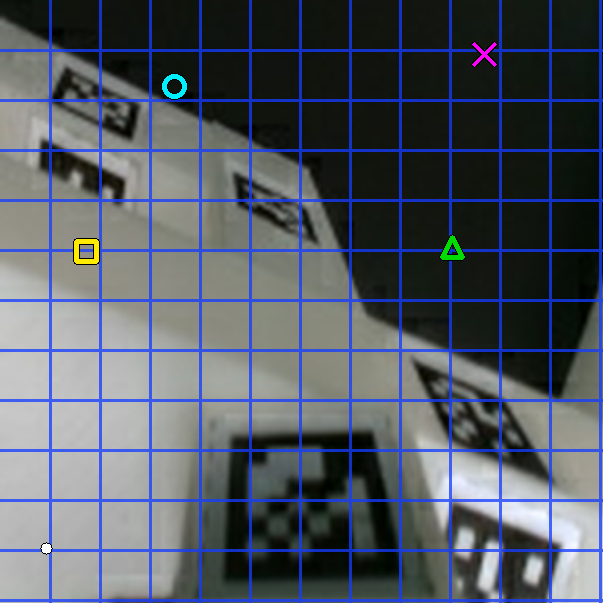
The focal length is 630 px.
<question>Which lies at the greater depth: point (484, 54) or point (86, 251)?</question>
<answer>Farther: point (484, 54)</answer>
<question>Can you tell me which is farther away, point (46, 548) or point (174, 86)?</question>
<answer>point (174, 86)</answer>
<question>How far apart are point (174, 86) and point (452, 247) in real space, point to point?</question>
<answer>Somewhere around 95 mm.</answer>
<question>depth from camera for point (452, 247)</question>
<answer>The depth is 214 mm.</answer>
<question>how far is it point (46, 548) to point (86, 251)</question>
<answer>Somewhere around 29 mm.</answer>
